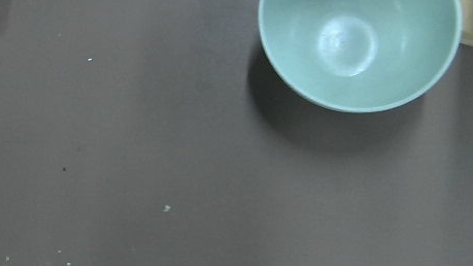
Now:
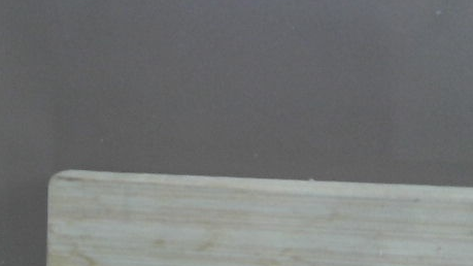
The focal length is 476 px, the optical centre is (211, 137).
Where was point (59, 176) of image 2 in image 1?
out of view
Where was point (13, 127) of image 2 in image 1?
out of view
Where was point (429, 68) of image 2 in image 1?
out of view
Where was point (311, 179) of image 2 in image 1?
out of view
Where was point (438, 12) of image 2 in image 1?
out of view
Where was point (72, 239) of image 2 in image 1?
out of view
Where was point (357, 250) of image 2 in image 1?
out of view
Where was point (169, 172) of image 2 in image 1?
out of view
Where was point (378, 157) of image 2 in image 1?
out of view
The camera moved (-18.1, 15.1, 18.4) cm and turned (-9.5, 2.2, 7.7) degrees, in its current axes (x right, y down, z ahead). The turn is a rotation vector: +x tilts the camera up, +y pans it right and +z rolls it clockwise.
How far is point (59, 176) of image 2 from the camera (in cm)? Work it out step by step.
In image 1: out of view, so can't triangulate
Depth: about 19.1 cm
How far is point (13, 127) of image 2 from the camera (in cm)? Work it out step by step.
In image 1: out of view, so can't triangulate
Depth: about 21.0 cm
